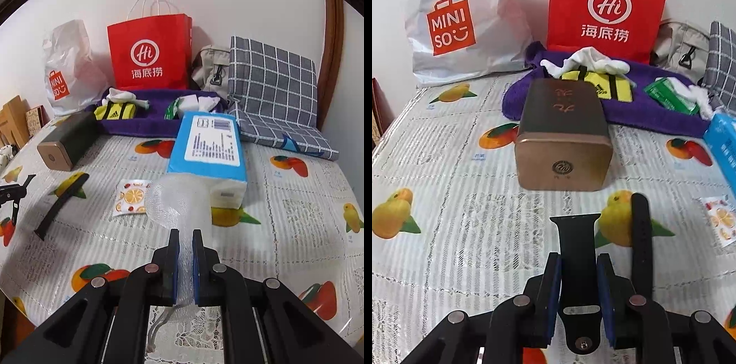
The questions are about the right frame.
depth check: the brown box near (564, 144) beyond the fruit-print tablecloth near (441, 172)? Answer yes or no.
no
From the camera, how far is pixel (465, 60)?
32 centimeters
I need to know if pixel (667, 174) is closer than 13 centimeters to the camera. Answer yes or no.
no
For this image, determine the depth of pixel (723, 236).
18 centimeters
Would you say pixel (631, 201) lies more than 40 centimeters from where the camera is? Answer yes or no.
no
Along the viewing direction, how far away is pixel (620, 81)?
30 centimeters
